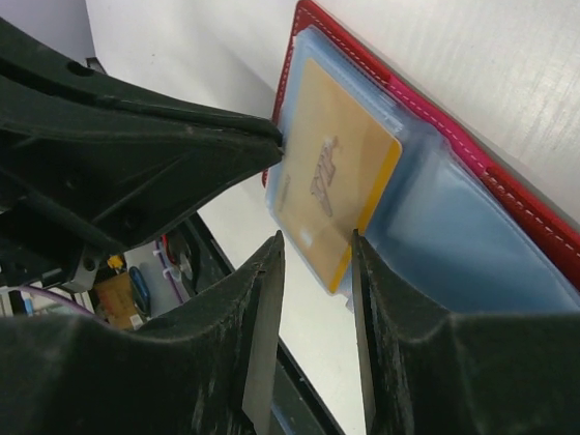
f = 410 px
Report the depth value at the card holder seen at (457, 226).
Around 12.0 centimetres.
Need the left-right offset of the card holder seen at (457, 226) wrt the fingertips.
4.2 centimetres right, approximately.
